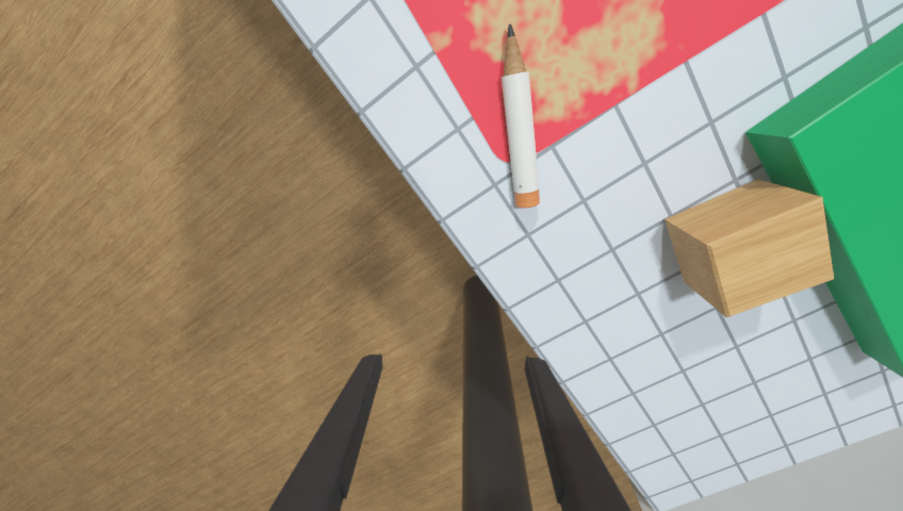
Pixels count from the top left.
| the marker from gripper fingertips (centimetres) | 14.8 |
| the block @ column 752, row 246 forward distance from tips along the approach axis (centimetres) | 10.4 |
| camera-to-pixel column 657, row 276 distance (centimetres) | 24.7 |
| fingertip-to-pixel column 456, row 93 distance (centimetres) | 16.5 |
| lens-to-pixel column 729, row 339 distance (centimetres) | 26.4 |
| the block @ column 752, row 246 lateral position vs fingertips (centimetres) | right: 15.1 |
